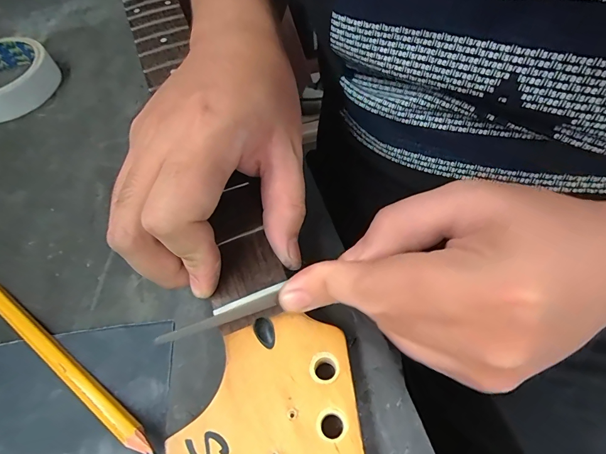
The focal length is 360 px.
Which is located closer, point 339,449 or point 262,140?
point 339,449

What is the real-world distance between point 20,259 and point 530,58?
1.067 ft

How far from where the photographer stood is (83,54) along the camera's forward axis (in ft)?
1.147

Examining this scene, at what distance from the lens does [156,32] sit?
0.311m

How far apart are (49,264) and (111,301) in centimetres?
5.5

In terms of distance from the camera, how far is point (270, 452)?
6.09 inches

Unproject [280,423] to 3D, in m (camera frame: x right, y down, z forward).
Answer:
(-0.010, 0.088, 0.160)

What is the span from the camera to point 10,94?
294 mm

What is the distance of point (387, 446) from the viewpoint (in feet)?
0.545

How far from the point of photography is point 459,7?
7.63 inches

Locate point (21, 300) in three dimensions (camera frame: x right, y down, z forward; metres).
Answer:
(-0.170, 0.044, 0.214)

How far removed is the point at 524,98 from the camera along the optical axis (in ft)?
0.651

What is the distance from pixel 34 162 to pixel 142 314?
173mm

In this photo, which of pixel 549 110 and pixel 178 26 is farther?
pixel 178 26

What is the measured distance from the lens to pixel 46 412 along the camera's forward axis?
0.175m

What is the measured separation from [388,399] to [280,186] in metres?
0.121

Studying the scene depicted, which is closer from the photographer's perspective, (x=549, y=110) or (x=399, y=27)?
(x=549, y=110)

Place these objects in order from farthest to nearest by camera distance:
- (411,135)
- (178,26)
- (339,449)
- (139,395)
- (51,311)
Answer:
(178,26) > (411,135) > (51,311) > (139,395) > (339,449)

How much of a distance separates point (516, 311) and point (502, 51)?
5.82 inches

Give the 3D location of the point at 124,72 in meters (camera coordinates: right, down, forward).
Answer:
(-0.165, -0.143, 0.328)

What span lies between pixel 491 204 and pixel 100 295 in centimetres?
21.8

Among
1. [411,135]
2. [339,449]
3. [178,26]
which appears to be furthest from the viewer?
[178,26]

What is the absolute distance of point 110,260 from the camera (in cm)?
22.5
